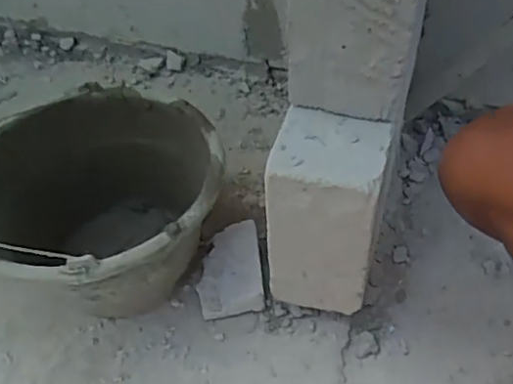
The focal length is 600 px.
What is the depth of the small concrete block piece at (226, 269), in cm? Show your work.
Opposite edges: (232, 223), (232, 316)
True size ≈ 10.4 cm
Size in pixels = 316 - 223 = 93 px
Distance from the camera = focal length · true size / size in pixels = 600 · 10.4 / 93 = 67.1 cm
